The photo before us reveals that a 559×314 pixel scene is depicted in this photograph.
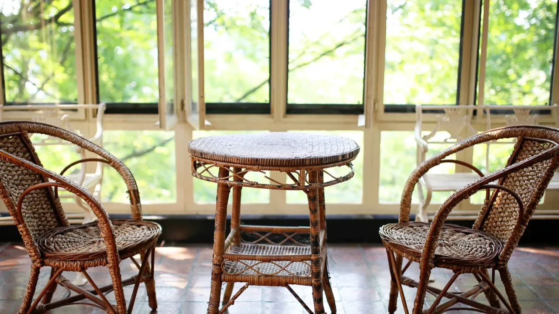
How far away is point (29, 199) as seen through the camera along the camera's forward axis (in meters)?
2.30

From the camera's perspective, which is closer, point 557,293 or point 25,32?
point 557,293

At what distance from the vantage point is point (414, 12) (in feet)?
11.6

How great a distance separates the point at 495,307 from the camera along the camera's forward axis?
2.47 metres

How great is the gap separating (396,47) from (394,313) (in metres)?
1.81

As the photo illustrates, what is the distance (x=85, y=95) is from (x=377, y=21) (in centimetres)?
197

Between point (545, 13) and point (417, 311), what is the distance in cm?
249

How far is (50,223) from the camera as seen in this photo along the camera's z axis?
242 centimetres

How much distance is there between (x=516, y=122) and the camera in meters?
3.47

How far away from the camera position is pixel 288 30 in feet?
11.8

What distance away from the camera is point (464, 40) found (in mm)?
3605

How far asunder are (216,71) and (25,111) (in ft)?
4.30

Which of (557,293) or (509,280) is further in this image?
(557,293)

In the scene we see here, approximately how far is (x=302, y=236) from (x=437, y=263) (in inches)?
62.7

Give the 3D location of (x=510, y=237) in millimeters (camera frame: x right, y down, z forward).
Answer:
(900, 312, 2070)

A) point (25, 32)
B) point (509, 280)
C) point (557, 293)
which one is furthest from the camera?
point (25, 32)

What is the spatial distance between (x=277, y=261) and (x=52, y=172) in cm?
110

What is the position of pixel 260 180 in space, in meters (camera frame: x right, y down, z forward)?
(-0.14, 0.17, 3.88)

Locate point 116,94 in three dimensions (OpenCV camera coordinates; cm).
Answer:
(-111, -42, 362)

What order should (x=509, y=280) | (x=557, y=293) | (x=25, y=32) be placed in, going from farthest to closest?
(x=25, y=32)
(x=557, y=293)
(x=509, y=280)

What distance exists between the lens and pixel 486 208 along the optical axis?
8.03 feet

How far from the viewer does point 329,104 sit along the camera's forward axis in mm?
3682

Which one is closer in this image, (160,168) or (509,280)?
(509,280)
